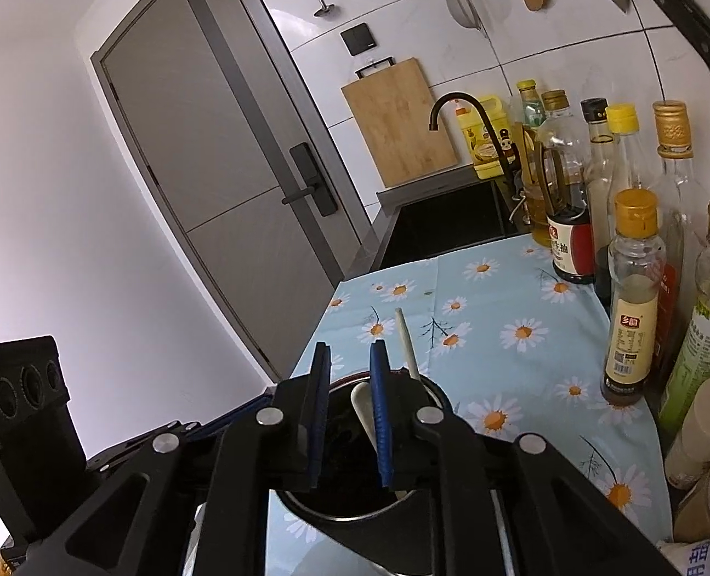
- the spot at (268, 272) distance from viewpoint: 146.2 cm
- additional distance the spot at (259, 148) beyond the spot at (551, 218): 74.4 cm
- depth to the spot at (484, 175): 92.0 cm
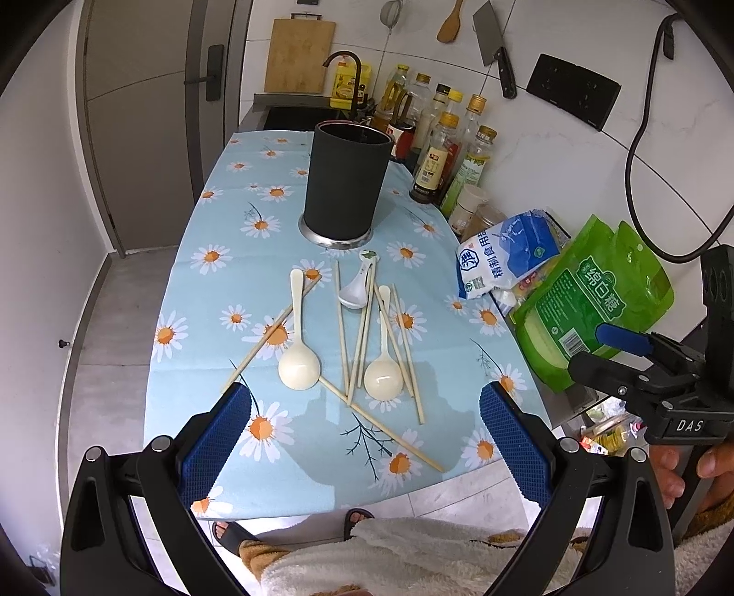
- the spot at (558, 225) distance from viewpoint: 32.8 cm
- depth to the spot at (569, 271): 30.4 cm
